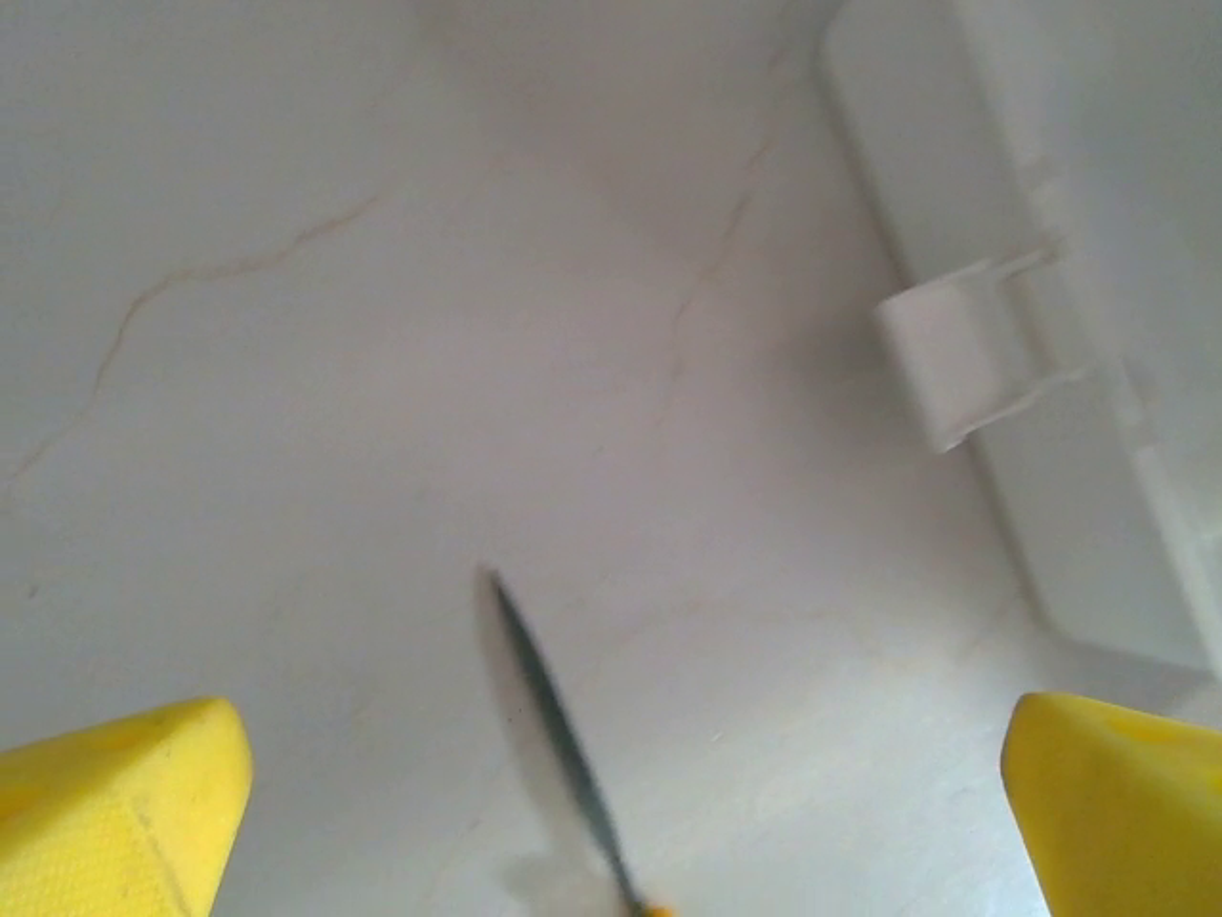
To put the white latch at (978, 352) on the opposite side of the thin dark metal blade at (583, 784) in the camera's view, should it be moved right or left? Left.
Which side of the thin dark metal blade at (583, 784) is the midpoint between the white latch at (978, 352) and the thin dark metal blade at (583, 784), left or right? Right.
Sweeping upward from the bottom border of the picture, would the white latch at (978, 352) be reached after the thin dark metal blade at (583, 784)? Yes.
